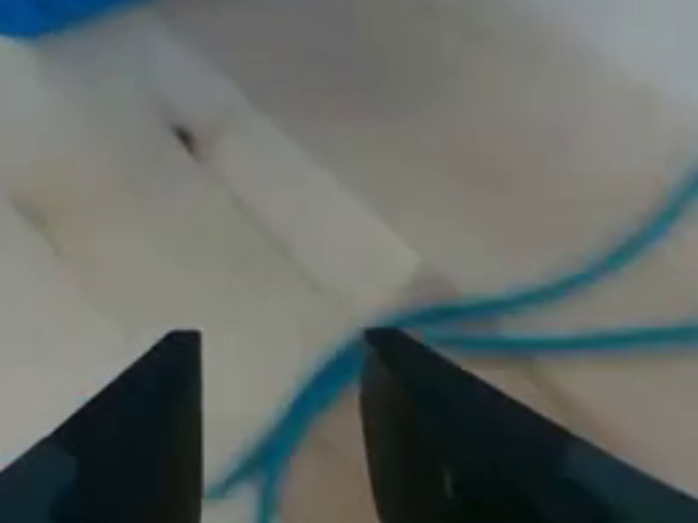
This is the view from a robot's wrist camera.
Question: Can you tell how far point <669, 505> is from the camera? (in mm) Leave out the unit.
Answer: 69

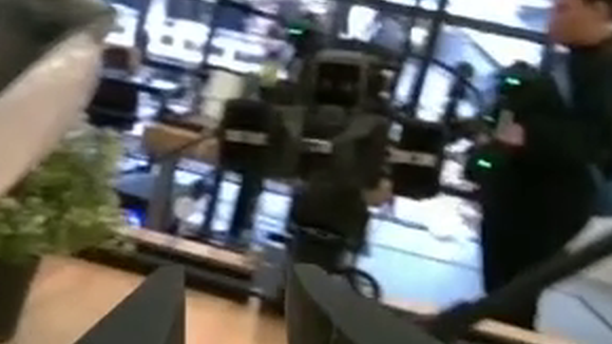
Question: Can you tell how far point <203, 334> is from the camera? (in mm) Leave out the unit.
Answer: 656

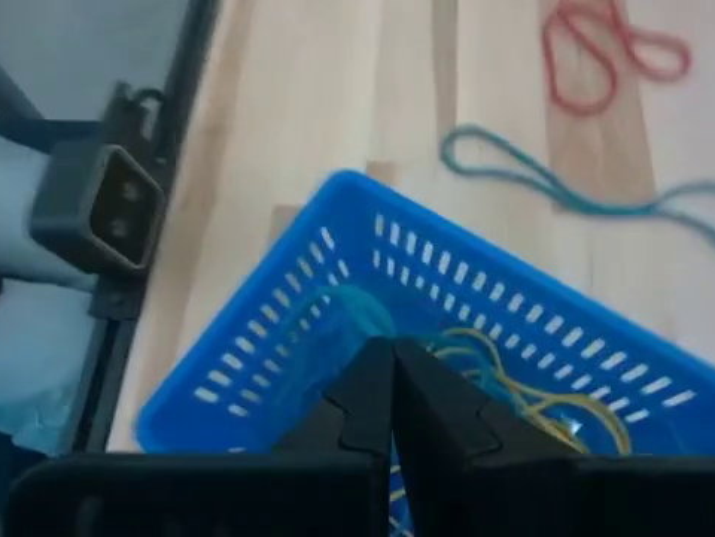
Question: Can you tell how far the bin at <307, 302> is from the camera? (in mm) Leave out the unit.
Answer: 191

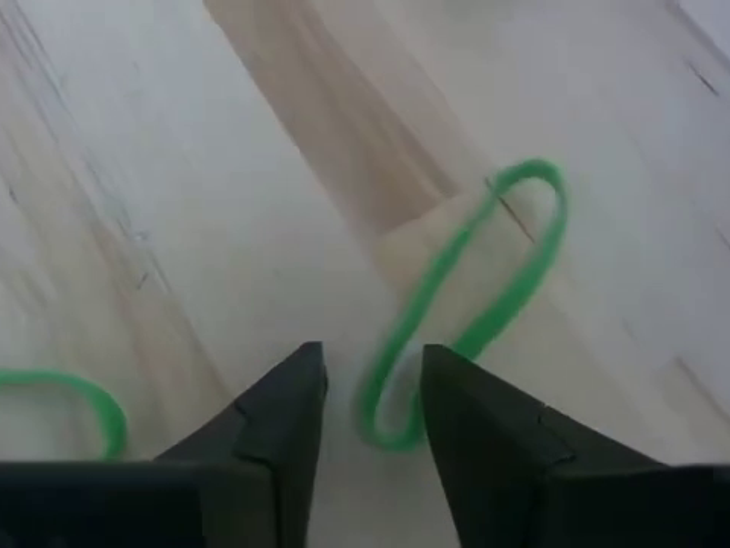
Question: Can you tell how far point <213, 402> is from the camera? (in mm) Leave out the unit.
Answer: 89

